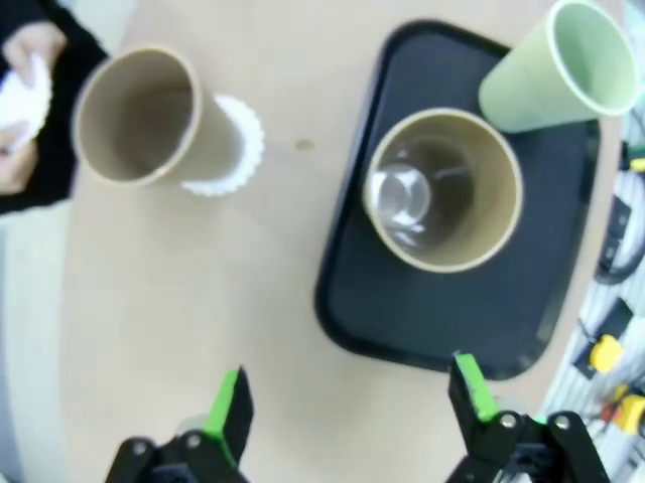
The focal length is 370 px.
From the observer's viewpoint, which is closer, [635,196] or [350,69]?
[350,69]

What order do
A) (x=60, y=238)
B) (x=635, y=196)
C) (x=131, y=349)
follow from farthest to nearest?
1. (x=60, y=238)
2. (x=635, y=196)
3. (x=131, y=349)

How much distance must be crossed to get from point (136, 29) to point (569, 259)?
21.20 inches

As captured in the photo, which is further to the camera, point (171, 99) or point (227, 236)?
point (227, 236)

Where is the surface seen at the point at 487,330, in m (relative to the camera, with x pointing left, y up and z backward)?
(-0.173, -0.087, -0.352)

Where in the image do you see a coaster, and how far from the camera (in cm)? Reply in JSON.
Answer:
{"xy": [253, 144], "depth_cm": 33.5}

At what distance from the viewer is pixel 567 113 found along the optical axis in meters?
0.204

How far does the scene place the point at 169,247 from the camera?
349 mm

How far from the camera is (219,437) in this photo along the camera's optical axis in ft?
0.287

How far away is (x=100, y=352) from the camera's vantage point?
366mm

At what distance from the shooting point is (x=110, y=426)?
1.243ft

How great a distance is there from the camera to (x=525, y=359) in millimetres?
349

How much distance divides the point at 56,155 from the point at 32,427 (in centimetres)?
189.7

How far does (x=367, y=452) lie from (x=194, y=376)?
0.213 metres

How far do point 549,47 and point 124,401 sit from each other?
1.739 ft

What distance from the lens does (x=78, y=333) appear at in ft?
1.196

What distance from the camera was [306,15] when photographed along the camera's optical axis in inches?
12.54

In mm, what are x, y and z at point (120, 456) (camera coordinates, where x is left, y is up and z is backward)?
(53, -55, -75)
